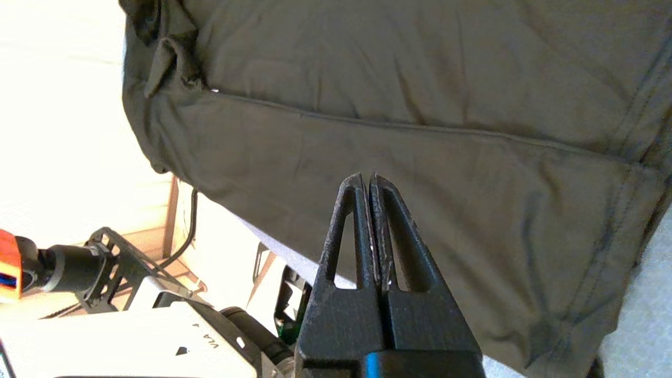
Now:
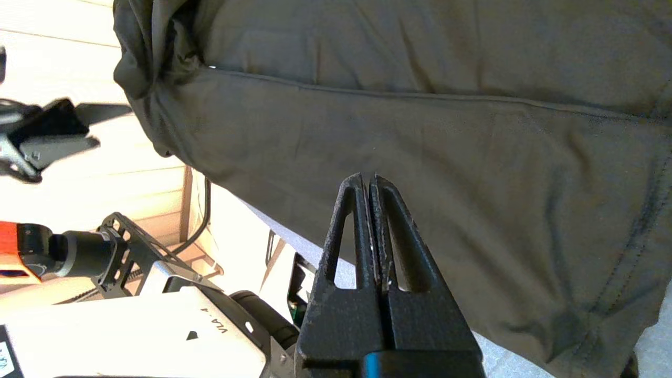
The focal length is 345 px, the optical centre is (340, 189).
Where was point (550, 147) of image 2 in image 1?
[526, 176]
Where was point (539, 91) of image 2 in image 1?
[516, 127]
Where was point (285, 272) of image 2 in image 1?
[273, 289]
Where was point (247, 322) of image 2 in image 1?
[238, 337]
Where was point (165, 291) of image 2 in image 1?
[155, 306]
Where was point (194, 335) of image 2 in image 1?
[184, 350]
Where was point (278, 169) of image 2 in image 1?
[277, 189]
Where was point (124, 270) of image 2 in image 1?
[111, 285]
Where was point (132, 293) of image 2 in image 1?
[119, 308]
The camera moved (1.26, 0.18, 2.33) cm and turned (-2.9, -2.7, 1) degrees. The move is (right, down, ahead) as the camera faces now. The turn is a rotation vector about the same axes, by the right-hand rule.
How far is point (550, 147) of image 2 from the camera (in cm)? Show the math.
Match in image 1: (526, 176)
Lens distortion: small
Corrected for the turn = (526, 176) rotated by (2.9, 2.7, -1) degrees = (548, 154)
Shift in y = 154 - 147 = 7 px, too small to triangulate
Depth ≈ 20.1 cm
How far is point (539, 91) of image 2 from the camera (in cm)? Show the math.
Match in image 1: (516, 127)
Lens distortion: small
Corrected for the turn = (516, 127) rotated by (2.9, 2.7, -1) degrees = (538, 104)
Shift in y = 104 - 91 = 13 px
Pixels from centre = 104 - 189 = -85 px
Depth = (focal length · move down - pixels from centre · move ahead) / shift = (345 · 0.18 - (-85) · 2.33) / 13 = (62.1 - (-198.05)) / 13 = 260.15 / 13 = 20.0 cm
